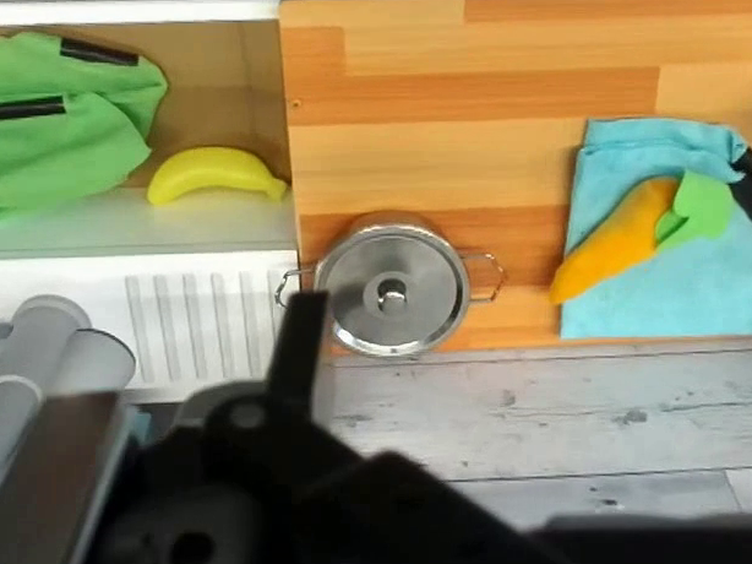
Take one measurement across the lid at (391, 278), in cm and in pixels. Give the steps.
Physical size: about 8.6 cm
Opposite edges: (372, 227), (419, 352)
Apparent size = sqrt((419 - 372)^2 + (352 - 227)^2) = 134 px
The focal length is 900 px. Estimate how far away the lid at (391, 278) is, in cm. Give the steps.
Depth = focal length * physical size / apparent size = 900 * 8.6 / 134 = 57.8 cm
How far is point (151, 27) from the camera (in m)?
0.59
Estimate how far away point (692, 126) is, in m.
0.54
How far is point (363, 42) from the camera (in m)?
0.52
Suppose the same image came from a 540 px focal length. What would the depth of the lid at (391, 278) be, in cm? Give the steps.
Depth = focal length * physical size / apparent size = 540 * 8.6 / 134 = 34.7 cm
